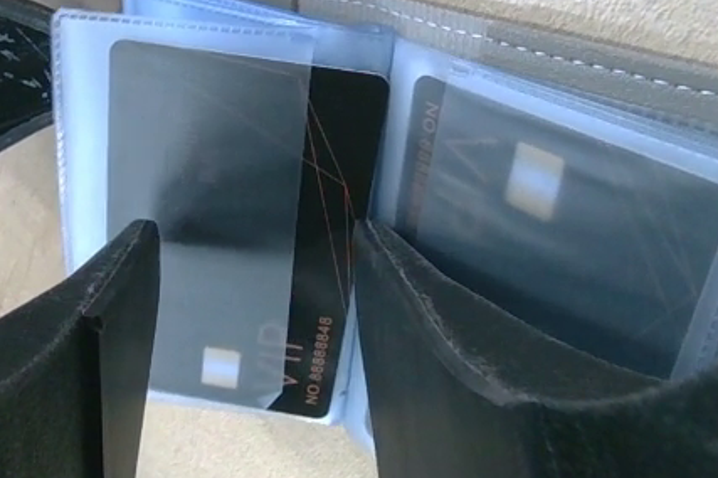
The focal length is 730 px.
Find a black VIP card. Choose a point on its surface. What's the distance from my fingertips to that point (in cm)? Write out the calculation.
Where the fingertips would meet: at (254, 233), depth ≈ 15.0 cm
Black VIP card: at (567, 226), depth ≈ 11.4 cm
Forward = object depth − fingertip depth = 11.4 − 15.0 = -3.6 cm
Right of the fingertips ≈ 4.9 cm
Down from the fingertips ≈ -0.5 cm
Total distance = √(forward² + right² + down²) = √((-3.6)² + 4.9² + (-0.5)²) = 6.1 cm
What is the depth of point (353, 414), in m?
0.169
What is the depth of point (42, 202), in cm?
25.9
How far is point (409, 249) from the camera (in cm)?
12.2
